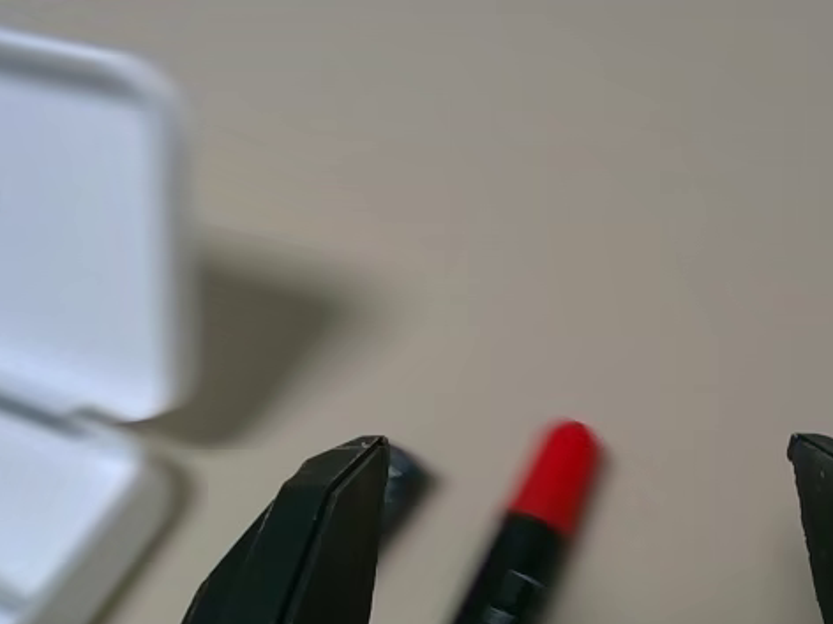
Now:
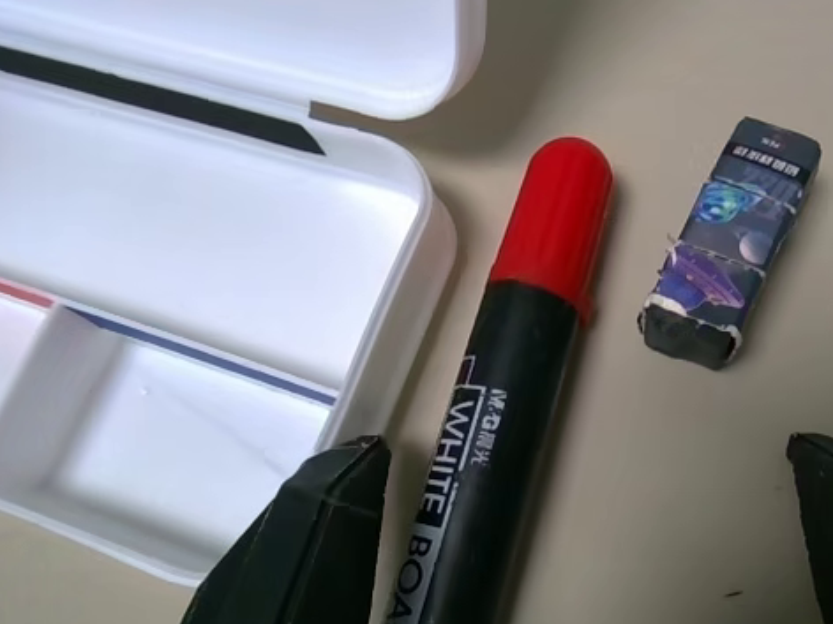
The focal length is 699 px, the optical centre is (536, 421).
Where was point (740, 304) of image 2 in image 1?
hidden
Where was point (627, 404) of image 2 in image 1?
out of view
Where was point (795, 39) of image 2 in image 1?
[449, 381]
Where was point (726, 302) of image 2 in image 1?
hidden
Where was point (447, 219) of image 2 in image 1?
[162, 487]
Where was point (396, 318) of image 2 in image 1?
[89, 557]
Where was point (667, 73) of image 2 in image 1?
[358, 397]
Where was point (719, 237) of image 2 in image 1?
hidden
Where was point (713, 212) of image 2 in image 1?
hidden
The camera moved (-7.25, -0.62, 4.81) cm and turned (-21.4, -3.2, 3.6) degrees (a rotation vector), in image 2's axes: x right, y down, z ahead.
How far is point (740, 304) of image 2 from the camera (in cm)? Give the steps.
Match in image 1: hidden, so can't triangulate
Depth by eye ≈ 11.6 cm
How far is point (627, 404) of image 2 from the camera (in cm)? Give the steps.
Match in image 1: out of view, so can't triangulate
Depth by eye ≈ 13.1 cm
